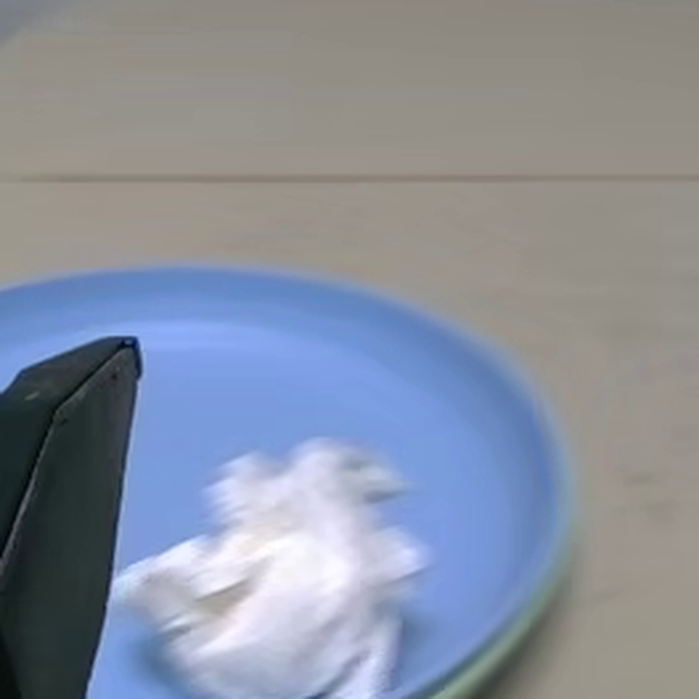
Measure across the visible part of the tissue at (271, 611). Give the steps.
True size ≈ 5.6 cm
Opposite edges: (190, 695), (400, 479)
Size in the image = √((400 - 190)² + (695 - 479)²) = 301 px
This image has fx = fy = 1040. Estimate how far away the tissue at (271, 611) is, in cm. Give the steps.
Distance = focal length × true size / size in the image = 1040 × 5.6 / 301 = 19.3 cm
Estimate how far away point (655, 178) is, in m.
0.477
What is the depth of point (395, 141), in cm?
53.7
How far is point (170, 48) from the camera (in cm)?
74.8
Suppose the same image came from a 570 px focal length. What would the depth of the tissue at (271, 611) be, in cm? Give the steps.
Distance = focal length × true size / size in the image = 570 × 5.6 / 301 = 10.6 cm
